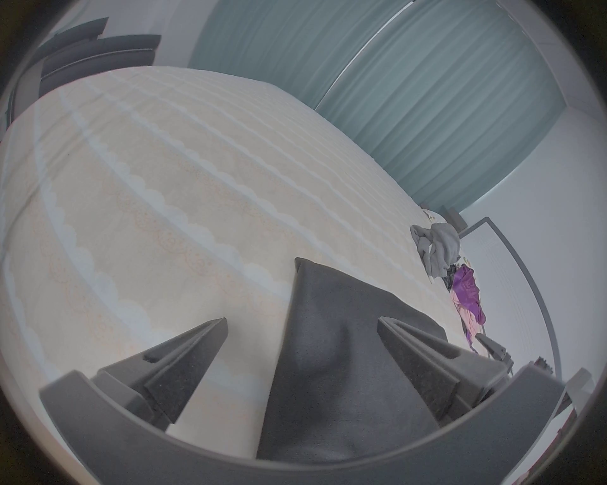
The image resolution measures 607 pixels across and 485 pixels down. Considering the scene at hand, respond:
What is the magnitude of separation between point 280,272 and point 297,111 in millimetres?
761

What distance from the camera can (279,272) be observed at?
5.63 inches

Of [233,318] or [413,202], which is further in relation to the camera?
[413,202]

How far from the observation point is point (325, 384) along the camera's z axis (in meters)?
0.093

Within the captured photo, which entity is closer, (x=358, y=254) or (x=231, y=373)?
(x=231, y=373)

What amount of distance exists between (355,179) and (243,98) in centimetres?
40.3

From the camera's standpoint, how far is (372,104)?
99.2 centimetres

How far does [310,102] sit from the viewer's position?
1.111 m

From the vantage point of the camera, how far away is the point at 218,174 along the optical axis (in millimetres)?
164

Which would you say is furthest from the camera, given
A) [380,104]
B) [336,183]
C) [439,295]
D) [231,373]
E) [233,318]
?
[380,104]

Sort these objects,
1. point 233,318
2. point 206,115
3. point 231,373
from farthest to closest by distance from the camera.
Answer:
point 206,115 > point 233,318 > point 231,373

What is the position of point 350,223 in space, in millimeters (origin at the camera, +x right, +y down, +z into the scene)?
(80, -33, 267)

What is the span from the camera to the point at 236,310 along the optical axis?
10.6 cm

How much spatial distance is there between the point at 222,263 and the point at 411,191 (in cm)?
169.9

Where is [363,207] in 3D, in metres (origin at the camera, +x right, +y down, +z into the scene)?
(0.130, -0.075, 0.339)

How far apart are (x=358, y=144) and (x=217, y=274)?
1516 mm

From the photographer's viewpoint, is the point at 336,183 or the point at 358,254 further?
the point at 336,183

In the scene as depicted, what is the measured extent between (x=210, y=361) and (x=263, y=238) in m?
0.110

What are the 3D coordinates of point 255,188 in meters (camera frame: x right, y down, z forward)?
(-0.056, -0.064, 0.184)

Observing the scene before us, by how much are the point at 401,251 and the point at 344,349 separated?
297mm

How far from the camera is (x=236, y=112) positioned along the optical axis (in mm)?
275

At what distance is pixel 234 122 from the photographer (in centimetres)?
24.8

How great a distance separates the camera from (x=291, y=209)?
0.654 feet
